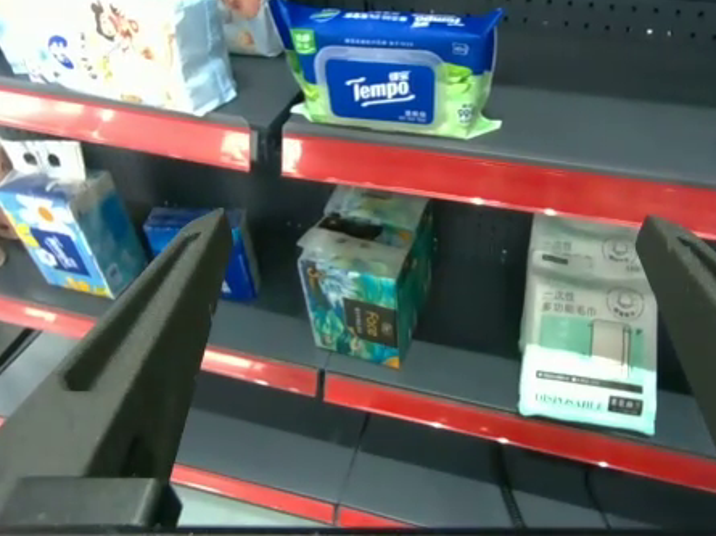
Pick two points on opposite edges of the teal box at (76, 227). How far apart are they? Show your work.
Real size ≈ 15.5 cm
Opposite edges: (31, 254), (120, 202)
Apparent size = √((120 − 31)² + (254 − 202)²) = 103 px
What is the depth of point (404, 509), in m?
0.93
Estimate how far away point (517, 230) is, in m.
0.86
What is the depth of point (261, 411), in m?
1.03
